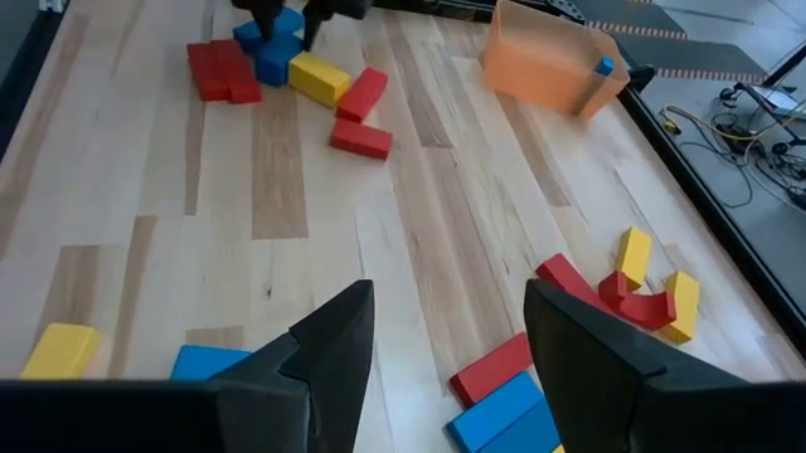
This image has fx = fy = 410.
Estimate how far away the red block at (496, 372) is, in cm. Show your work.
Physical span ≈ 2.4 cm
Edges: (485, 355), (503, 383)
Span in the image = √((503 - 485)² + (383 - 355)²) = 33 px
Distance = focal length · physical span / span in the image = 410 · 2.4 / 33 = 29.8 cm
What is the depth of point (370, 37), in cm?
55.6
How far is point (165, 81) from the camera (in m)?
0.412
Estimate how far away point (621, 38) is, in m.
2.840
